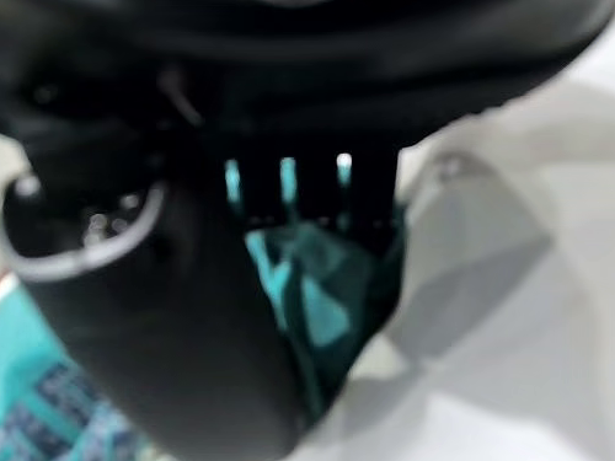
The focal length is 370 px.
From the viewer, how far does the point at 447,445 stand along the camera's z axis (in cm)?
9.6

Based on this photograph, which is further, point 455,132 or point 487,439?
point 455,132

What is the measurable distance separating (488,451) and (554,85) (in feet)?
0.383

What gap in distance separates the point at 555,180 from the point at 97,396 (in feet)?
0.621

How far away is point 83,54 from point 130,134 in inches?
0.48

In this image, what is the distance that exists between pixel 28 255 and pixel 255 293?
0.125 feet

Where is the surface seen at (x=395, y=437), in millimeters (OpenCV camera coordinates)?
(24, 57, 103)

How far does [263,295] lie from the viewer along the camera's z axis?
79mm

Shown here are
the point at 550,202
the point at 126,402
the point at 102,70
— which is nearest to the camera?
the point at 102,70

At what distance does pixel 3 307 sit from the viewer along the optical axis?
0.621 ft

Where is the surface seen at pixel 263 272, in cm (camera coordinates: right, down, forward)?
(-1.3, 1.2, 11.1)

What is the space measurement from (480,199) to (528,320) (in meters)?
0.041

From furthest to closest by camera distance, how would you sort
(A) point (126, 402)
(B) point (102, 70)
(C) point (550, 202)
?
(C) point (550, 202), (A) point (126, 402), (B) point (102, 70)

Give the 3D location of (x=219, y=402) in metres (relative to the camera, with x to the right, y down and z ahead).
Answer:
(-0.018, 0.035, 0.076)

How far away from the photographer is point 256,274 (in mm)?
77

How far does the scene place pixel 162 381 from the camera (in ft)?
0.224

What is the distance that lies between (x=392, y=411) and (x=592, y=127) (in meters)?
0.105

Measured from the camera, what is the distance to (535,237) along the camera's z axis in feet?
0.350

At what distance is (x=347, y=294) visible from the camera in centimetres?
11.5

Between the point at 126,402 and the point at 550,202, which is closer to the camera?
the point at 126,402

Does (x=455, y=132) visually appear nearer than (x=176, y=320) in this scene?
No

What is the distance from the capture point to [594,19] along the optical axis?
5.9 cm

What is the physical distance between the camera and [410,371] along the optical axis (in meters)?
0.109
